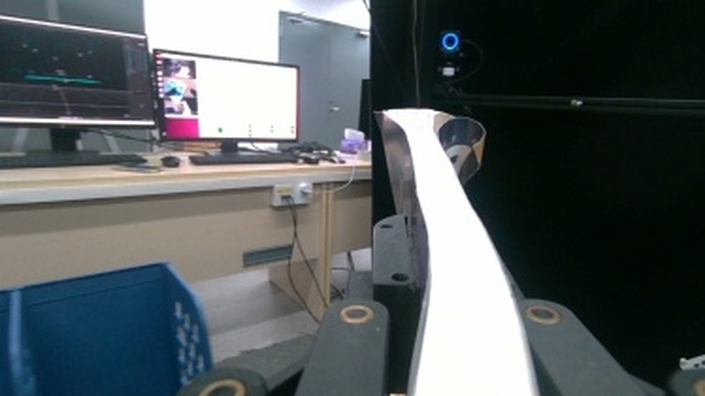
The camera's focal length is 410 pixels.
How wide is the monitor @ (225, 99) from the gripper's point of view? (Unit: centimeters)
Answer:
37.2cm
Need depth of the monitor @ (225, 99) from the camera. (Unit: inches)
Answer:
70.0in
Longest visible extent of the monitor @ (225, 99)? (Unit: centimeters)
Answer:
60.3cm
